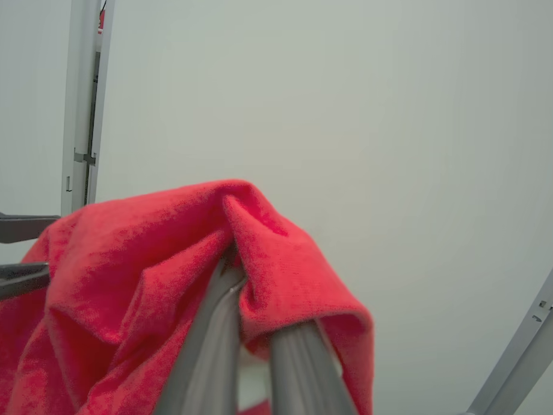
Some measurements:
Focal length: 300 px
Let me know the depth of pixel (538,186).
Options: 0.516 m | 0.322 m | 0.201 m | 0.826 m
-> 0.516 m
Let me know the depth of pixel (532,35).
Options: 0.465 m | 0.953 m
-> 0.465 m
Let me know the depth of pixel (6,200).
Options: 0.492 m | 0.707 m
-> 0.492 m
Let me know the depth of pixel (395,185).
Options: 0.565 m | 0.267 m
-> 0.565 m
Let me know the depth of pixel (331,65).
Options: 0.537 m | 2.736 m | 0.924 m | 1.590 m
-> 0.537 m
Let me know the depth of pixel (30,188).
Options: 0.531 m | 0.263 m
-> 0.531 m
